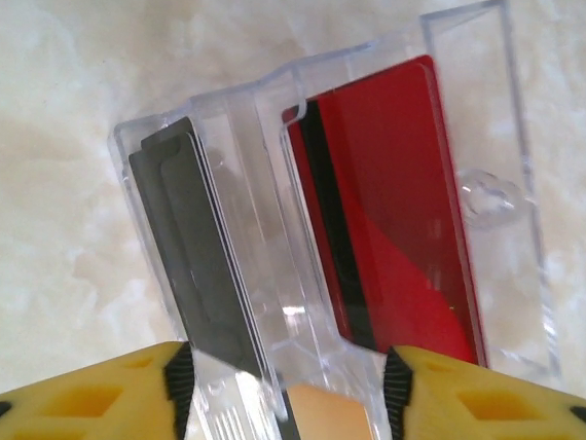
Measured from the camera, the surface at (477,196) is 221 millimetres away.
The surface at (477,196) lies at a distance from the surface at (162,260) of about 166 millimetres.
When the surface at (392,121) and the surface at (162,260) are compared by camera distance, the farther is the surface at (162,260).
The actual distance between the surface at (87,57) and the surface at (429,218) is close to 139 millimetres.
